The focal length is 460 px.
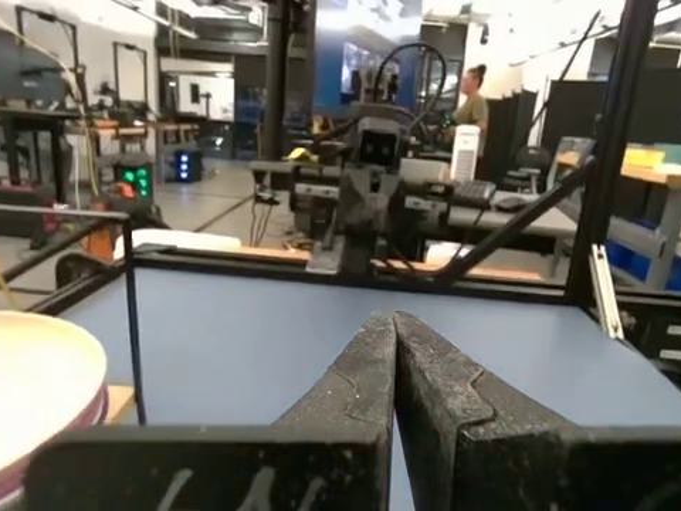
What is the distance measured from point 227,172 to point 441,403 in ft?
18.181

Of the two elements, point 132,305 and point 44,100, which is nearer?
point 132,305

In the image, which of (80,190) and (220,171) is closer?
(80,190)

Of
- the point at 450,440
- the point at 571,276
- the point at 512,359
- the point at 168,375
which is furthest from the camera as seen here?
the point at 571,276

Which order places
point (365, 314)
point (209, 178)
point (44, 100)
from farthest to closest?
point (209, 178)
point (44, 100)
point (365, 314)

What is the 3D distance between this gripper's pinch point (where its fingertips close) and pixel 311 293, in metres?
0.591

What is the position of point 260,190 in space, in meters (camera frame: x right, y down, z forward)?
(-0.204, -0.165, 1.181)

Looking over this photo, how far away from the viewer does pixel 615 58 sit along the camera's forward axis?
0.646m

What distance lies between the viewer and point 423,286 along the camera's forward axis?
73.4 centimetres

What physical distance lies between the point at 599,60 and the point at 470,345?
16.127 feet

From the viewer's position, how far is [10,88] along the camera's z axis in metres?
3.699

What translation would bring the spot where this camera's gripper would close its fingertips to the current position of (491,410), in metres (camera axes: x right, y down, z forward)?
(0.008, 0.001, -0.048)

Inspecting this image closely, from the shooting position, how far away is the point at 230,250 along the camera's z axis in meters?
0.829

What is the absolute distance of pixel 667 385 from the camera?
1.604 ft

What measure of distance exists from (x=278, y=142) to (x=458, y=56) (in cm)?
426.3

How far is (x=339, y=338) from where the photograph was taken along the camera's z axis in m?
0.555

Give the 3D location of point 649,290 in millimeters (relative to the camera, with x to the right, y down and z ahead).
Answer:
(551, 62, 800)

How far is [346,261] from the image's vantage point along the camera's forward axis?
755 mm

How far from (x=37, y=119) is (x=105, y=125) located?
542 mm

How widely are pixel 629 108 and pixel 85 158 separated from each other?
456.4 cm

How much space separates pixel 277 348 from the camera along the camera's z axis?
522 mm

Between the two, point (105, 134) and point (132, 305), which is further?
point (105, 134)

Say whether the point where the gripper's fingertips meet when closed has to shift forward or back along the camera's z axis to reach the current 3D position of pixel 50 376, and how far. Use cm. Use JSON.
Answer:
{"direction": "forward", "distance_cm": 19.1}

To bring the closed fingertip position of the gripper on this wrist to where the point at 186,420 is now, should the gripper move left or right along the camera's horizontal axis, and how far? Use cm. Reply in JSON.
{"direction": "left", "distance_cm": 14.2}

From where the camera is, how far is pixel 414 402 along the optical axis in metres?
0.079

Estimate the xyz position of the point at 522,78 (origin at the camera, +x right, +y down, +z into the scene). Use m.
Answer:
(1.918, -1.856, 4.777)

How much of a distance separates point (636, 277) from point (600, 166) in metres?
2.136
